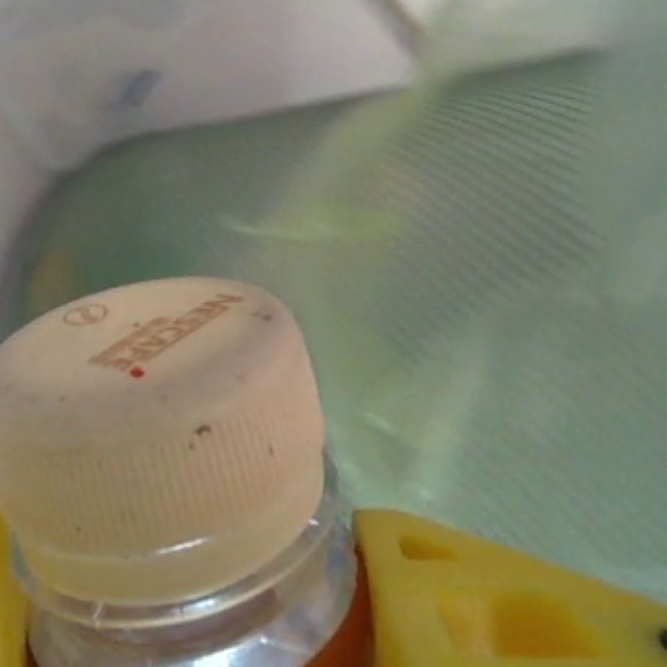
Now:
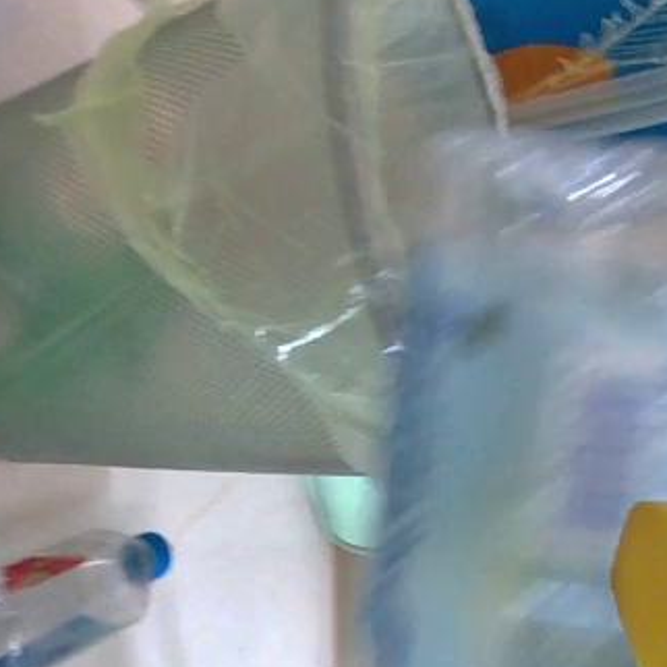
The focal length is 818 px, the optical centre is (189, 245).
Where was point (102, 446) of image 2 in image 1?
hidden
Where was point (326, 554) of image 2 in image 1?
hidden
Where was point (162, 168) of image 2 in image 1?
[403, 387]
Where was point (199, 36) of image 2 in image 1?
[503, 187]
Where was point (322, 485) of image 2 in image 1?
hidden
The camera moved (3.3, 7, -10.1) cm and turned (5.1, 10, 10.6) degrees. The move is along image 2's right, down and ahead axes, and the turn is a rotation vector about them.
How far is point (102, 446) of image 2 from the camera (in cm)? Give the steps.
Same point in image 1: hidden, so can't triangulate
Depth ≈ 39.1 cm
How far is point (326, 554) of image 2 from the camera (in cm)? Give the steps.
Same point in image 1: hidden, so can't triangulate
Depth ≈ 79.9 cm
